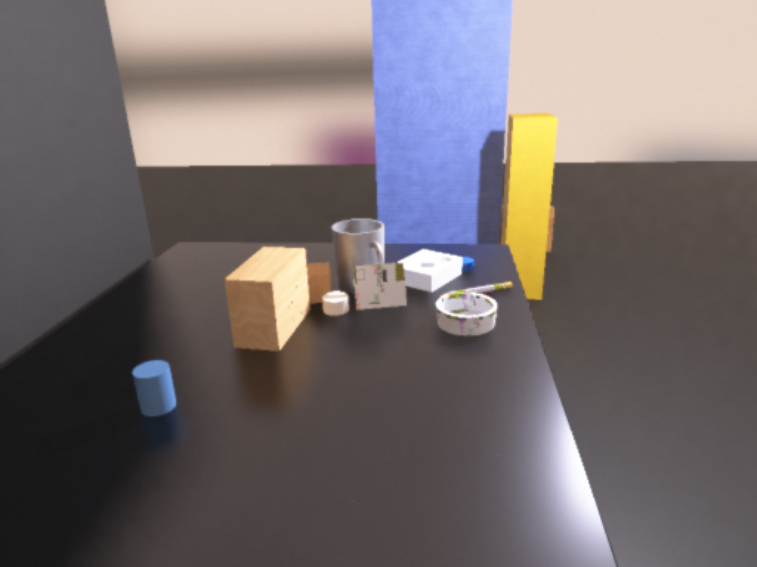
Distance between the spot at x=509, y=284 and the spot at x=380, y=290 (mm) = 218
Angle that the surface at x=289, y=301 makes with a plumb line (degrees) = 0
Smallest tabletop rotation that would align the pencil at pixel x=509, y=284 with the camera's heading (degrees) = 72
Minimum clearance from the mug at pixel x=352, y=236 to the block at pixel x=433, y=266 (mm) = 14
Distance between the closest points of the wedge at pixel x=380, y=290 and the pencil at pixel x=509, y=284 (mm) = 52
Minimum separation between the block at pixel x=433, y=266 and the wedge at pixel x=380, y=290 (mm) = 51
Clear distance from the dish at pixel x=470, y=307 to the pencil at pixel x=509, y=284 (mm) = 43
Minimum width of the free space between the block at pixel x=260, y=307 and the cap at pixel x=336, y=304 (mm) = 22
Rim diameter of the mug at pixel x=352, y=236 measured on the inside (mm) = 78
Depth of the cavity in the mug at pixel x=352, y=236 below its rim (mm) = 100
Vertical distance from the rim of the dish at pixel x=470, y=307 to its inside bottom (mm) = 26
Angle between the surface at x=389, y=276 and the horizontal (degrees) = 72
